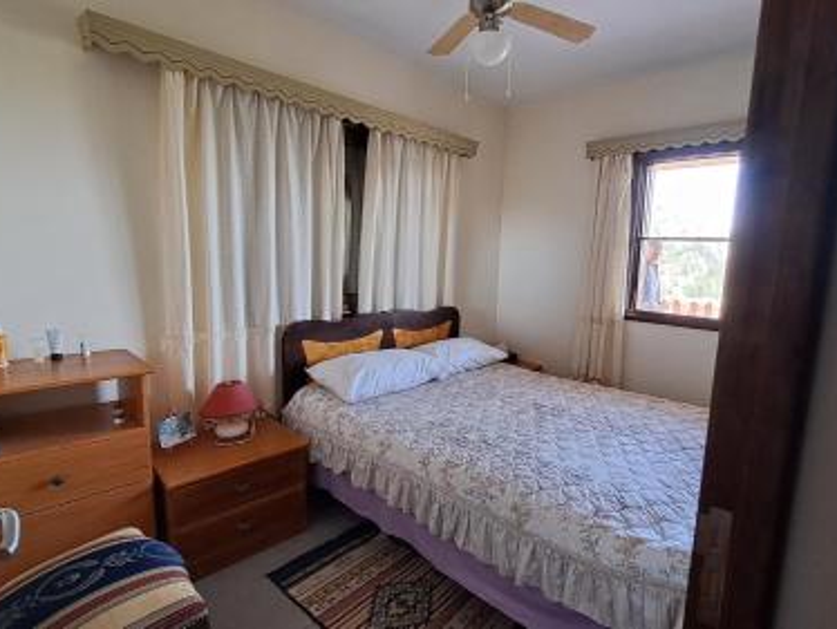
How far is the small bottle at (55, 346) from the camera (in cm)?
184.9
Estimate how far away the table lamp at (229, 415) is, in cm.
219.1
